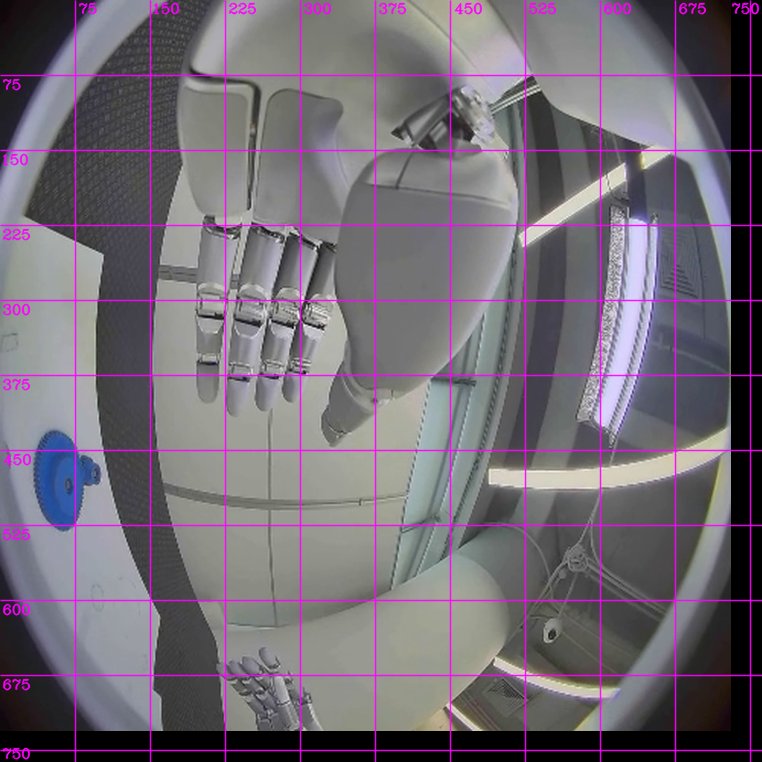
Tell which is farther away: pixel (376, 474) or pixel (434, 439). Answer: pixel (434, 439)
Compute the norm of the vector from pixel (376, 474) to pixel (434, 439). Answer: approx. 0.82 m
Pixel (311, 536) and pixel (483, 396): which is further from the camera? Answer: pixel (483, 396)
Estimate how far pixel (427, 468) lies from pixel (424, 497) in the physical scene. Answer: approx. 0.27 m
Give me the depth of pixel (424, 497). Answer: approx. 1.80 m
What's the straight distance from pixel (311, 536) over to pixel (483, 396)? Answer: approx. 1.70 m
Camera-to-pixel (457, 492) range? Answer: approx. 1.78 m
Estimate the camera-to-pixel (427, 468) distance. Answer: approx. 1.76 m
